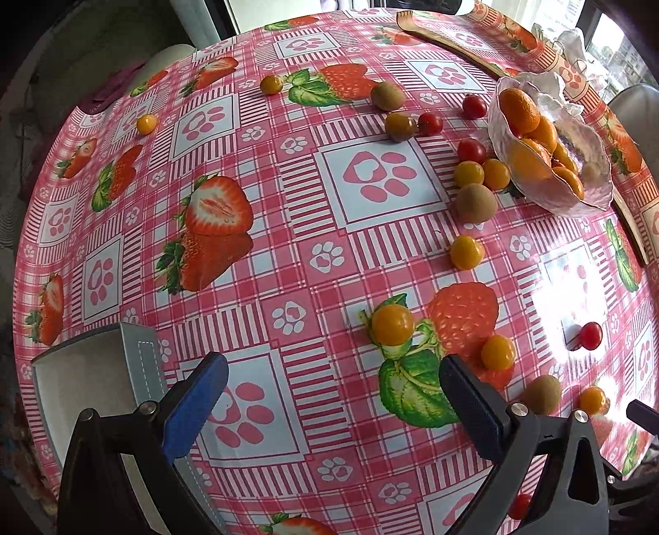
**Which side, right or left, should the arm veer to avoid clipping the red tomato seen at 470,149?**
Left.

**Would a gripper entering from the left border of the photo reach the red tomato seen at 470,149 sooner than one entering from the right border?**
No.

